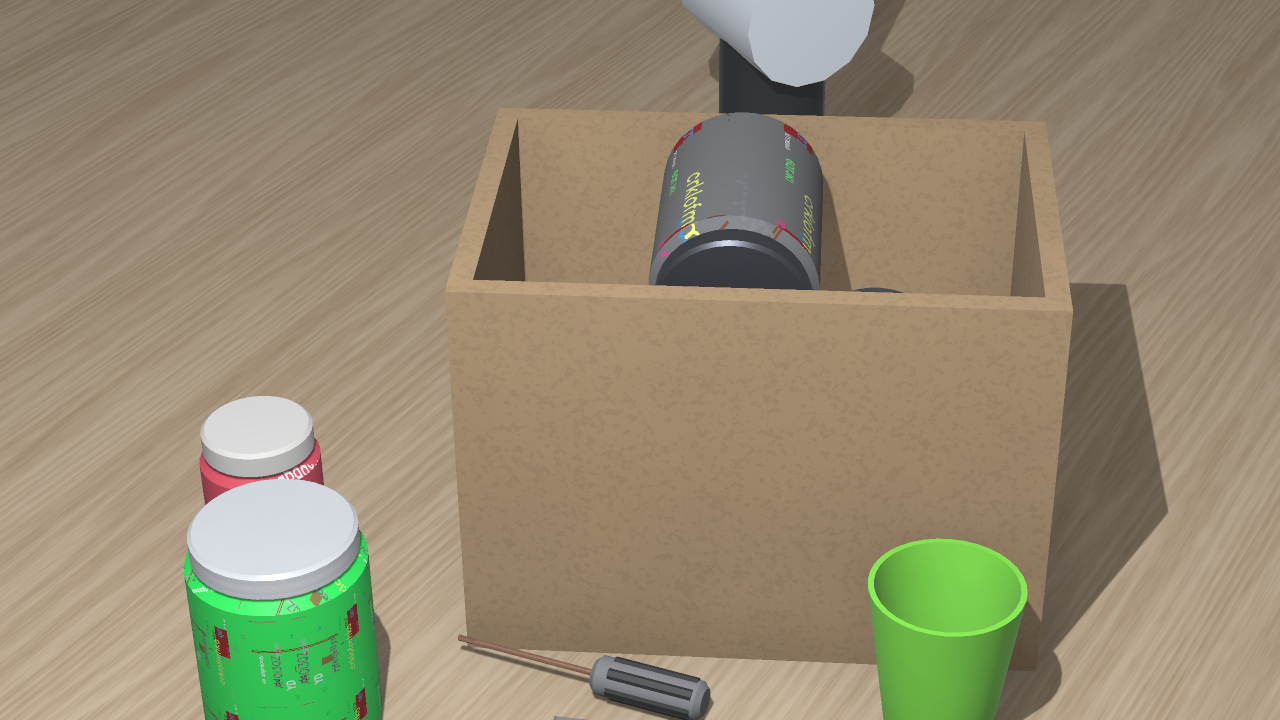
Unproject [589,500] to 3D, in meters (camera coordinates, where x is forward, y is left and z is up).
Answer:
(1.189, 0.026, -0.071)

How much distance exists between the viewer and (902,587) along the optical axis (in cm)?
117.9

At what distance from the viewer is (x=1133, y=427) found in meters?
1.416

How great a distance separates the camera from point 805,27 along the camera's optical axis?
155.8 cm

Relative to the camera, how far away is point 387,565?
4.293ft

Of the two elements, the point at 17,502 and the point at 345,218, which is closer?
the point at 17,502

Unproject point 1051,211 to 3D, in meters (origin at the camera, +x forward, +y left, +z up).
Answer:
(1.190, -0.209, 0.075)

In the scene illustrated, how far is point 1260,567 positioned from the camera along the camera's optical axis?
51.09 inches

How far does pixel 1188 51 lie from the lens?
1.864 m

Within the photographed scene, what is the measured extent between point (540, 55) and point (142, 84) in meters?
0.314

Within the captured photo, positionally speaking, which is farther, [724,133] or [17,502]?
[17,502]

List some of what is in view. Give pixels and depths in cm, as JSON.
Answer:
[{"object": "screwdriver", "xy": [631, 683], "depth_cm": 119.2}]

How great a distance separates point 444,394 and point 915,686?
16.85 inches

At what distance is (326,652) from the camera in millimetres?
1128

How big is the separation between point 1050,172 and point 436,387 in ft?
1.415

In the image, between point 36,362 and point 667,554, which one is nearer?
point 667,554

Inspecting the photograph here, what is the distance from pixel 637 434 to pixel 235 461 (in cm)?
20.7

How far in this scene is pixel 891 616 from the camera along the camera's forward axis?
1126mm
